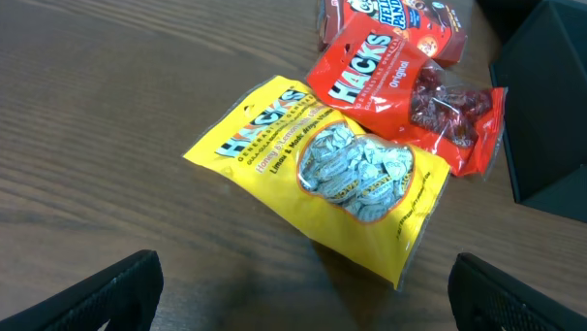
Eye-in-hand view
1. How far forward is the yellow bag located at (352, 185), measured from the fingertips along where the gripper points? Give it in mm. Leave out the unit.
91
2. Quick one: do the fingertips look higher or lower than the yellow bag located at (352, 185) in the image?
lower
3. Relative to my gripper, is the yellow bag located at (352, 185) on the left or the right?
right
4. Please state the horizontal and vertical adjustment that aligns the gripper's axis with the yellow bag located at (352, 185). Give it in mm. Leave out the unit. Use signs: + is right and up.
30, -26
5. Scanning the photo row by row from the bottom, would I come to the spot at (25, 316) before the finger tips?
yes
